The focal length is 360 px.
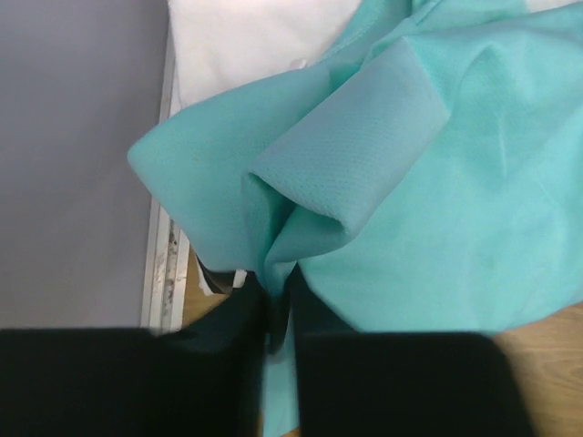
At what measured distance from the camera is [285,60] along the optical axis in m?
0.22

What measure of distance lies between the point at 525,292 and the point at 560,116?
0.09 m

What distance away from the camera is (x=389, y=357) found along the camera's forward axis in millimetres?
32

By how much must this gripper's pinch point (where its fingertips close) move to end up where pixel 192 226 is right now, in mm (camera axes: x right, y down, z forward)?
(-32, -17, -14)

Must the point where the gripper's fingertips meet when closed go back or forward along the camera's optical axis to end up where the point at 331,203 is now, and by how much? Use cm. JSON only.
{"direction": "back", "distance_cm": 4.6}

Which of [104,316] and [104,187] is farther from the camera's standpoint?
[104,316]

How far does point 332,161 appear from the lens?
108mm

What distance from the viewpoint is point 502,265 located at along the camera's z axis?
18.6 cm

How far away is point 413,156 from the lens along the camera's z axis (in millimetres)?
123

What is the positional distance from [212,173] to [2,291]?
12.5 centimetres

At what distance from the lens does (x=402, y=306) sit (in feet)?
0.58

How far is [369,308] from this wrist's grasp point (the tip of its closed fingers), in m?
0.05

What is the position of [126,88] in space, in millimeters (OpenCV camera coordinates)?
(-111, -89, 234)

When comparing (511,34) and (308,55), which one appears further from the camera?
(308,55)

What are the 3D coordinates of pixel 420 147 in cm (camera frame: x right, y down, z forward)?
(4.5, -2.7, 12.5)

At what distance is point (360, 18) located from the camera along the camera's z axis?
0.664 feet

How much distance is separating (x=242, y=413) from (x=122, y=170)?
229mm

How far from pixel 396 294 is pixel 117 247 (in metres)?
0.20

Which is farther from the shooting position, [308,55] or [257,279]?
[308,55]

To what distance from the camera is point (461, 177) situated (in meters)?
0.18

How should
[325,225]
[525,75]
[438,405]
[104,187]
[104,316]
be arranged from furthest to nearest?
[104,316] > [104,187] > [525,75] > [325,225] > [438,405]

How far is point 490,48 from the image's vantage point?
15.4 centimetres

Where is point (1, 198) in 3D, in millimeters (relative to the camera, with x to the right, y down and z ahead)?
(-131, -11, 157)

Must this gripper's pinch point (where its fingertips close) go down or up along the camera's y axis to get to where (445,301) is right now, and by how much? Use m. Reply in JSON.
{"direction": "down", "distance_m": 0.022}

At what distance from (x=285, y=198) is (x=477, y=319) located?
0.14 m

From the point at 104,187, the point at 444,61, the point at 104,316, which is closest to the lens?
the point at 444,61

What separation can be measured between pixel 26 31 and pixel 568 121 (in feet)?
0.85
